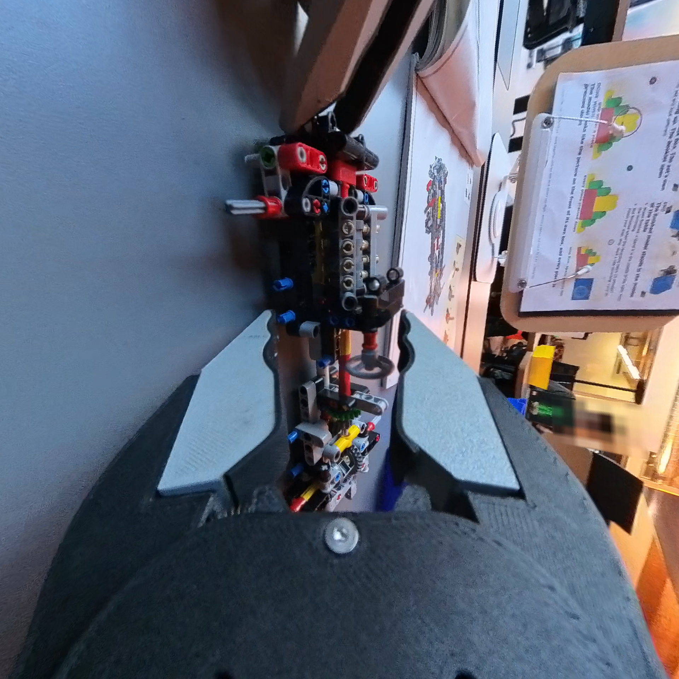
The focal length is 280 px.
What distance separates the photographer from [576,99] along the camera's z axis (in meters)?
0.337

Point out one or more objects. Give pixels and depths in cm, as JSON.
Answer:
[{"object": "grey steering wheel", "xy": [369, 365], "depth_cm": 14.7}]

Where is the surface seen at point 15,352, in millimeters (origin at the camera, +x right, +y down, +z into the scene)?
(-93, 4, 82)

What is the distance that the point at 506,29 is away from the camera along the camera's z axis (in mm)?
410

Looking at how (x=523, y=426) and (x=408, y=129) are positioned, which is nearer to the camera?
(x=523, y=426)

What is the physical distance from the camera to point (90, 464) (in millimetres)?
99

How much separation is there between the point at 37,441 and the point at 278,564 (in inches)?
3.68

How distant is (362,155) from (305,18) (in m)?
0.080

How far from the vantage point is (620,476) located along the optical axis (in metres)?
1.333

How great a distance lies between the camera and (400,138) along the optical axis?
229 mm

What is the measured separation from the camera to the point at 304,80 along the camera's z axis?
10.4 cm

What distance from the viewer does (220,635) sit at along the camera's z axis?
3.9 centimetres

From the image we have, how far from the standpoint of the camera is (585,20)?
1.235 m

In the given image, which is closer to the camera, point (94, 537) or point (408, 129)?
point (94, 537)

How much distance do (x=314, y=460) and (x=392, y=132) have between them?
240mm

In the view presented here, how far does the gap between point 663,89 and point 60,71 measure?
552 millimetres

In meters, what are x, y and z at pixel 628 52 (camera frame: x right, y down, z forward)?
(0.326, -0.324, 0.321)

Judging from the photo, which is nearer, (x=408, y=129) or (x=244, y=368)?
(x=244, y=368)
